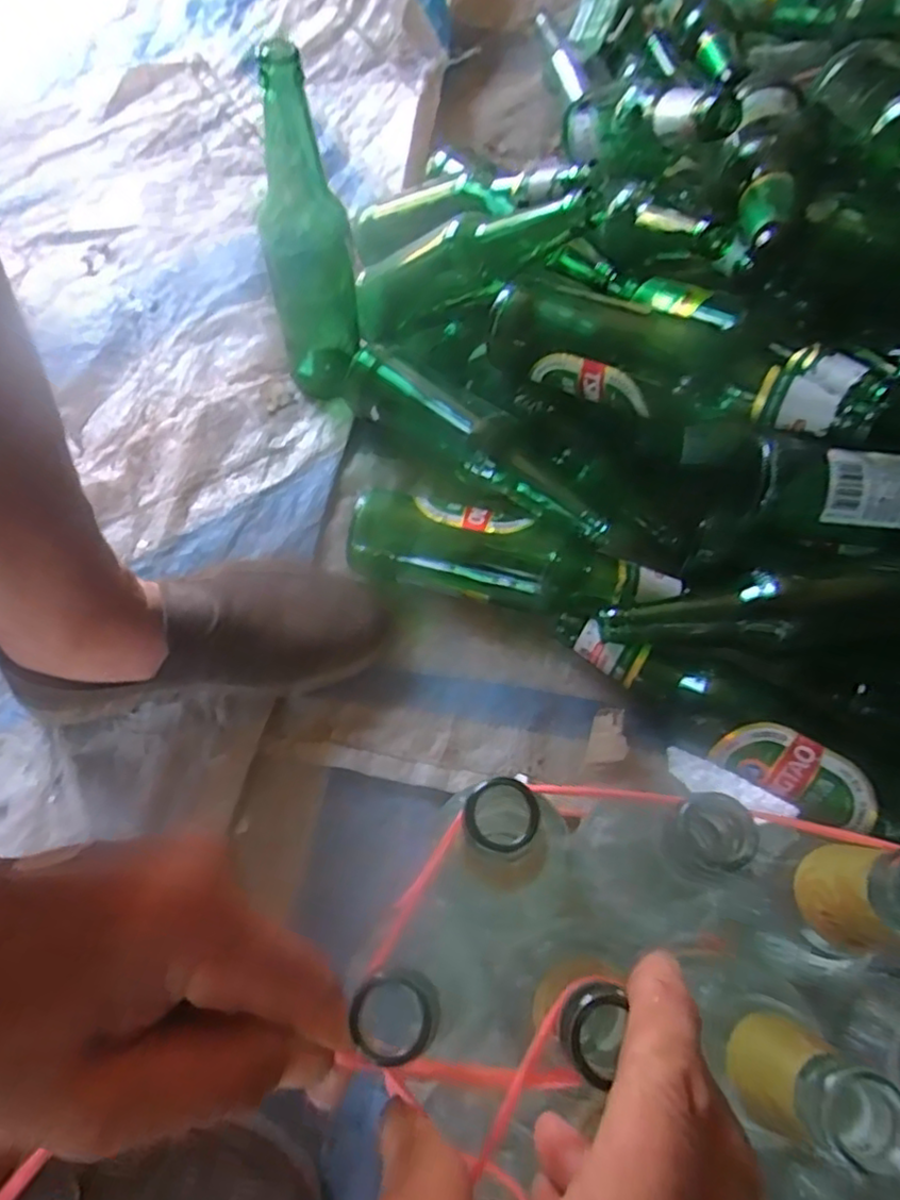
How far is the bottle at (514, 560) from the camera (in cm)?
51.6
